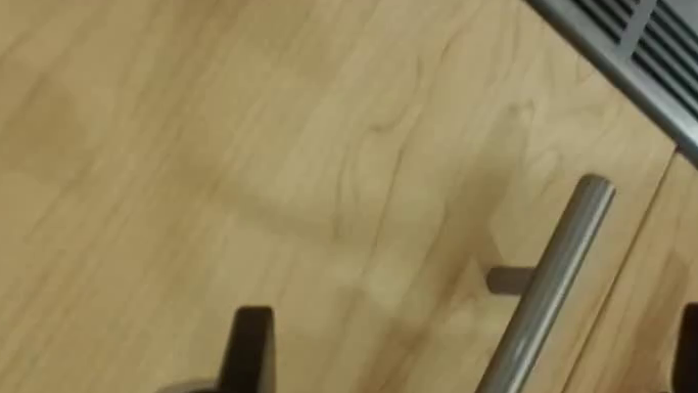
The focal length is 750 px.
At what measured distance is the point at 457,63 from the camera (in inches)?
10.01

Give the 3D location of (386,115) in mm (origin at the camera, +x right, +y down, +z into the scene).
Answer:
(12, -25, 240)

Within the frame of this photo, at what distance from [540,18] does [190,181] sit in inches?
5.54

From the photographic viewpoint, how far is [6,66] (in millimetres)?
193

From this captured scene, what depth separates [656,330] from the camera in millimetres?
284

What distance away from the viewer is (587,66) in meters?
0.281

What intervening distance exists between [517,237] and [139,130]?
0.130 m

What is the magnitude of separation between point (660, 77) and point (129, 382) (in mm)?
223

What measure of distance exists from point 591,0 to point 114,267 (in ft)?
0.633

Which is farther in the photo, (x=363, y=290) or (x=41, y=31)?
(x=363, y=290)

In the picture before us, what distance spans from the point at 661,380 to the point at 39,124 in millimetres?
235

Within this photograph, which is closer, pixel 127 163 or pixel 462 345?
pixel 127 163

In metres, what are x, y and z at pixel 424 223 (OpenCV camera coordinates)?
(0.024, 0.009, 0.243)

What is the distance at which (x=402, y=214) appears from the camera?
24.0 cm

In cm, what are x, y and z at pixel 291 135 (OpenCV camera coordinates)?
(-1.7, -1.8, 22.6)

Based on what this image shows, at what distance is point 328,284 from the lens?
0.226m

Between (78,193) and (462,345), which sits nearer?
(78,193)

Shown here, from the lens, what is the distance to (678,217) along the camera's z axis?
0.295m

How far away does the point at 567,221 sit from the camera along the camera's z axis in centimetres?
23.4

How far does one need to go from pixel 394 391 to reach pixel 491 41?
12.2 cm

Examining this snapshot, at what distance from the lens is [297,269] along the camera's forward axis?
0.222m
